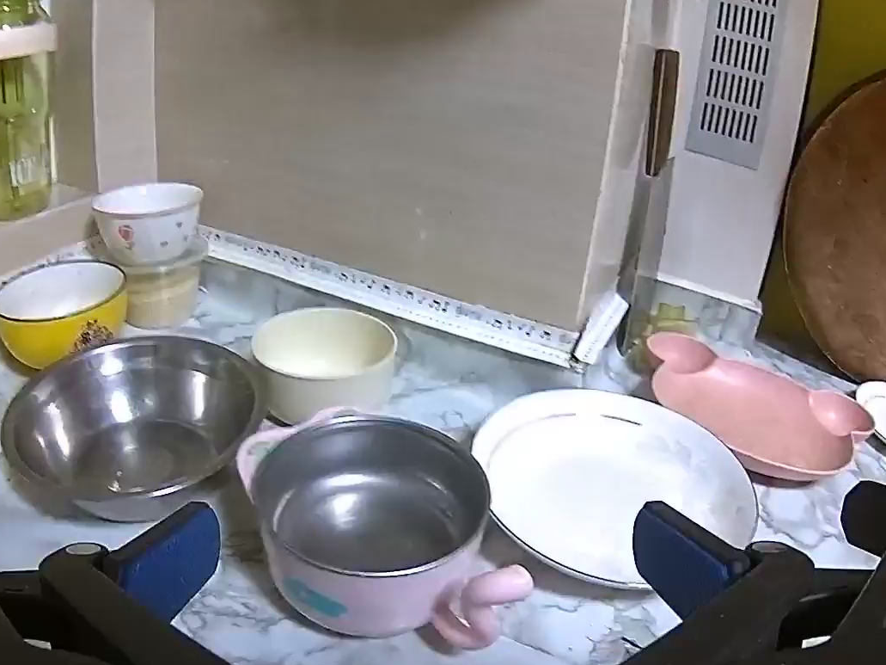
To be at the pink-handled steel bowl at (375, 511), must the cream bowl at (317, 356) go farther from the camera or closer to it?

Closer.

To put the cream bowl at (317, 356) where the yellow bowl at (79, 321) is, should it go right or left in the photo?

Left.

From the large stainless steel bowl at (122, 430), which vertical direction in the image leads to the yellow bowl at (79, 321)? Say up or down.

Up.

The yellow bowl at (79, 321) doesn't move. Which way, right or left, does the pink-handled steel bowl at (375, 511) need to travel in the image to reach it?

Left.

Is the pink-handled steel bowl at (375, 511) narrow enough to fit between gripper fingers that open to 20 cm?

Yes.

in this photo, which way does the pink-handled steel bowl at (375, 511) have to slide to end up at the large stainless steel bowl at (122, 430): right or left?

Left.

